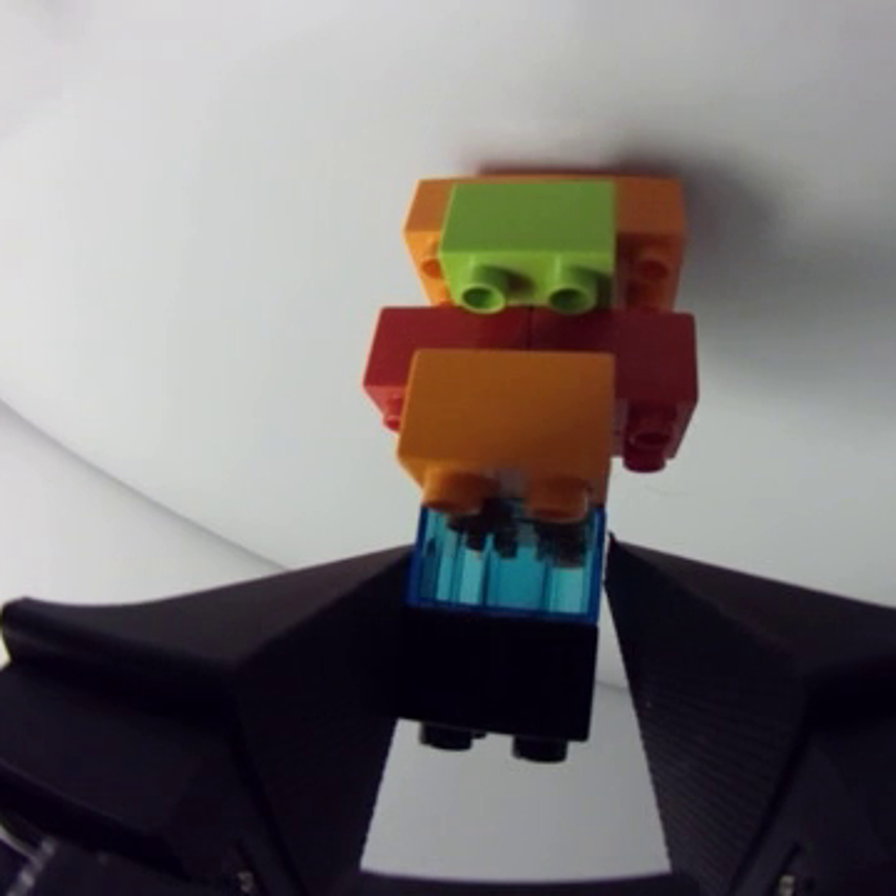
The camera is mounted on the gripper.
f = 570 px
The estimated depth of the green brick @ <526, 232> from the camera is 8.1 cm.
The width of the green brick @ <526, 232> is 2.6 cm.
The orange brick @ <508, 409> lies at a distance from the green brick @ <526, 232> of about 2.7 cm.
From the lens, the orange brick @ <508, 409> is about 7.4 cm away.
